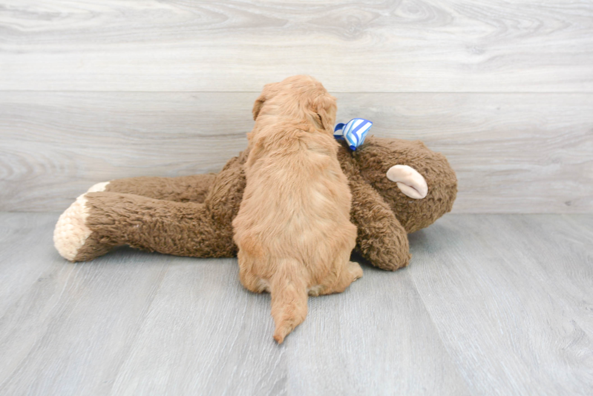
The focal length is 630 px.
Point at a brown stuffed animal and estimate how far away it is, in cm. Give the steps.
Pixel: (220, 200)
Endpoints: (57, 224), (456, 188)
Size in pixels = sqrt((456 - 57)**2 + (224 - 188)**2) = 401 px
Real size ~ 54.7 cm
Depth = focal length * real size / size in pixels = 630 * 54.7 / 401 = 85.9 cm
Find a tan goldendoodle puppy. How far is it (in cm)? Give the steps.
Pixel: (294, 202)
Endpoints: (282, 340), (294, 77)
Size in pixels = sqrt((294 - 282)**2 + (340 - 77)**2) = 263 px
Real size ~ 31.8 cm
Depth = focal length * real size / size in pixels = 630 * 31.8 / 263 = 76.2 cm
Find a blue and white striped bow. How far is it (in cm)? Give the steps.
Pixel: (353, 132)
Endpoints: (333, 136), (372, 125)
Size in pixels = sqrt((372 - 333)**2 + (136 - 125)**2) = 41 px
Real size ~ 5.5 cm
Depth = focal length * real size / size in pixels = 630 * 5.5 / 41 = 84.5 cm
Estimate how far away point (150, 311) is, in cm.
75.4
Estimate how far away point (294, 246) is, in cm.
73.5
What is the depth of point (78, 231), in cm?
84.0
